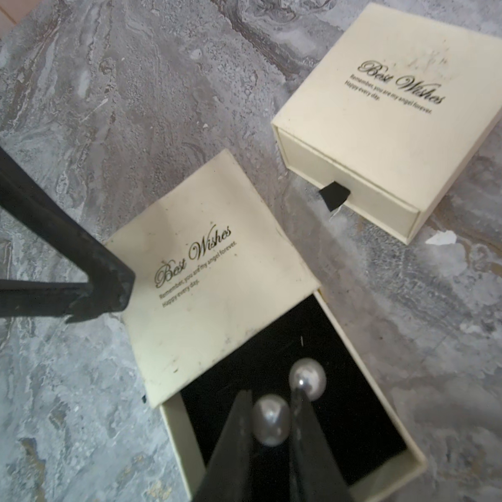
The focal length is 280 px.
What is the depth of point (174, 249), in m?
0.125
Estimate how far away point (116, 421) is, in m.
0.145
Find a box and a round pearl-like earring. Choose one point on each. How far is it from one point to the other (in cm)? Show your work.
Box: pixel (385, 122), depth: about 11.8 cm
Round pearl-like earring: pixel (268, 415), depth: about 7.9 cm
Difference across the image: about 10.5 cm
Depth difference = 11.8 - 7.9 = 3.9 cm
Straight-line distance = sqrt(difference across the image^2 + depth difference^2) = sqrt(10.5^2 + 3.9^2) = 11.2 cm
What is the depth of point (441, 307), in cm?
12.3
